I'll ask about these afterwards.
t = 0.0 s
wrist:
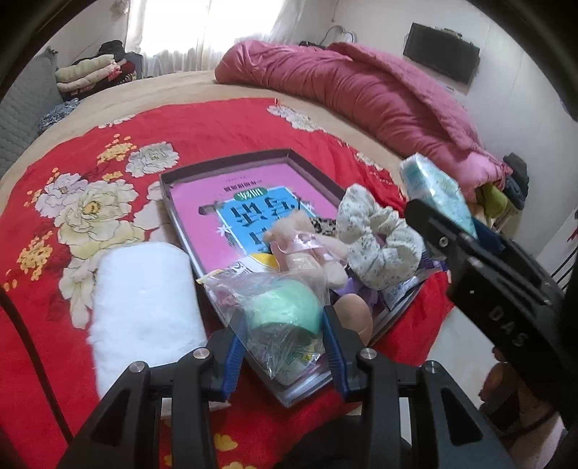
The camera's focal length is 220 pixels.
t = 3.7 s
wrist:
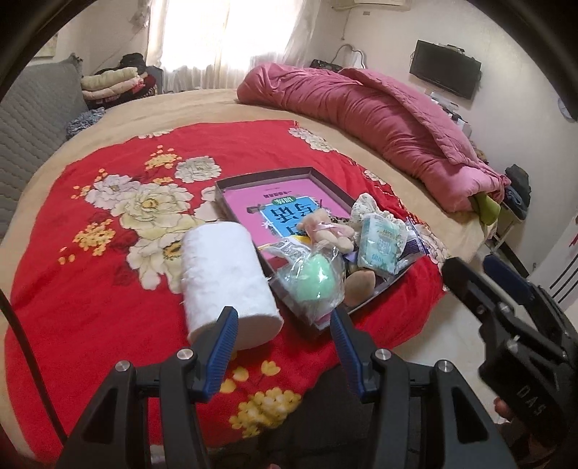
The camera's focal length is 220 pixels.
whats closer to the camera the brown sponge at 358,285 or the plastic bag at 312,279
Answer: the plastic bag
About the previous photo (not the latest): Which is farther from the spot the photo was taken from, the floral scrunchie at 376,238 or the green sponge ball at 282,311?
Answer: the floral scrunchie
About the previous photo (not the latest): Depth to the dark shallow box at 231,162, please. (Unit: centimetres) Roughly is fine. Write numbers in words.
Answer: thirty-one centimetres
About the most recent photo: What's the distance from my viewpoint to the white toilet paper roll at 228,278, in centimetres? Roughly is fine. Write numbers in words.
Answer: nineteen centimetres
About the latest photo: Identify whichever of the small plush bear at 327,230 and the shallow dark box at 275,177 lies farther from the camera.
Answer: the shallow dark box
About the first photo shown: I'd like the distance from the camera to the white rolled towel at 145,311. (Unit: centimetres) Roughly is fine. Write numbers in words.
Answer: eleven centimetres
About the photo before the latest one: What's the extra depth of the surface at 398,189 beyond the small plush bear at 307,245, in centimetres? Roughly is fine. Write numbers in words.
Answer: twenty-three centimetres
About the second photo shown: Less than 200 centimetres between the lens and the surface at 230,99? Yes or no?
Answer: yes
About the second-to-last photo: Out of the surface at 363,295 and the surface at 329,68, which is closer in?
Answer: the surface at 363,295
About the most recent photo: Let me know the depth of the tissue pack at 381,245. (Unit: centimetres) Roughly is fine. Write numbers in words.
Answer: twenty-six centimetres
